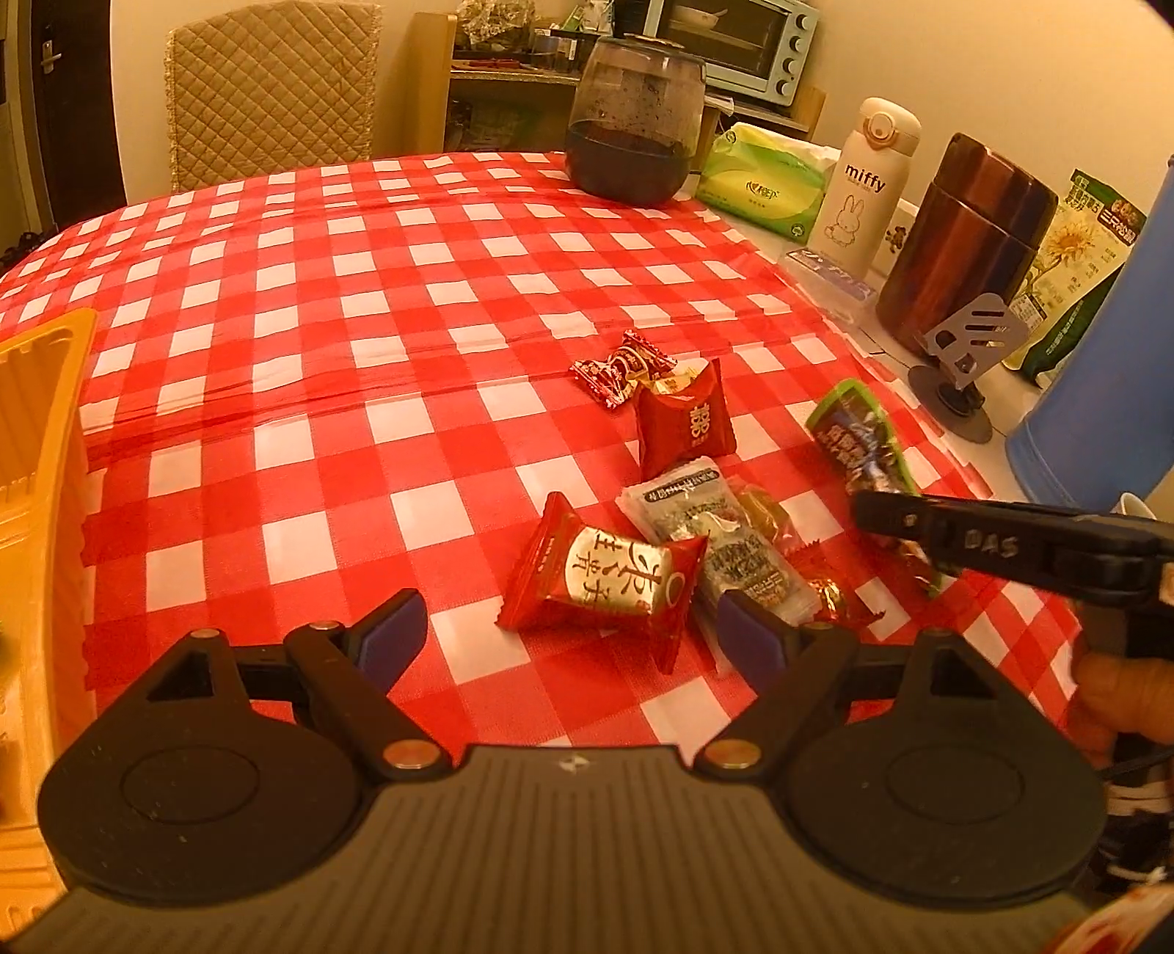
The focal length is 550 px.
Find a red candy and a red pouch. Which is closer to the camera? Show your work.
Red candy: at (602, 583), depth ≈ 17.6 cm
Red pouch: at (682, 425), depth ≈ 23.6 cm
Compare the depths: 17.6 < 23.6
Closer to the camera: red candy
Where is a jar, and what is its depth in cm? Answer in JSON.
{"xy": [634, 122], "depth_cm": 42.5}
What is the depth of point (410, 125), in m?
1.02
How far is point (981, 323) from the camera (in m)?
0.32
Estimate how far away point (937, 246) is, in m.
0.36
